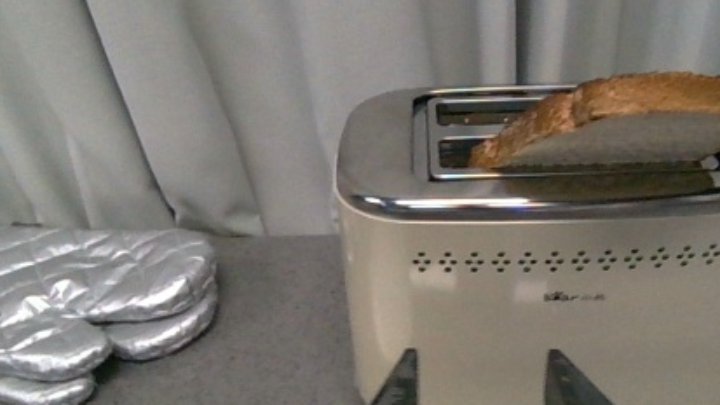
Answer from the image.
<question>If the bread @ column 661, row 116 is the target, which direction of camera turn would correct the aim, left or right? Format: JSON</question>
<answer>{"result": "right"}</answer>
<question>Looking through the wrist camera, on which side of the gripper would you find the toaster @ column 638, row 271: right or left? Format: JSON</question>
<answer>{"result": "right"}</answer>
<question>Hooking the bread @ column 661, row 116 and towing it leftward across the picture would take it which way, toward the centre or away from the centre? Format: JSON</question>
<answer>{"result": "toward the centre"}</answer>
